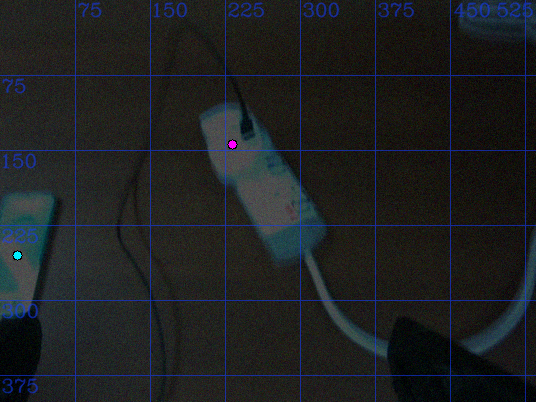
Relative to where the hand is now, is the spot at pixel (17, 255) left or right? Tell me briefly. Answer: Confirmed: left.
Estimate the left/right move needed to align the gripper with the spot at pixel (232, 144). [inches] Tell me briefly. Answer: 0.7 inches right or so.
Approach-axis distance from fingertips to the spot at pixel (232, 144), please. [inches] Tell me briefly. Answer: 12.4 inches more.
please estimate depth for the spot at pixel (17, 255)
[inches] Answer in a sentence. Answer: It's 16.2 inches away.
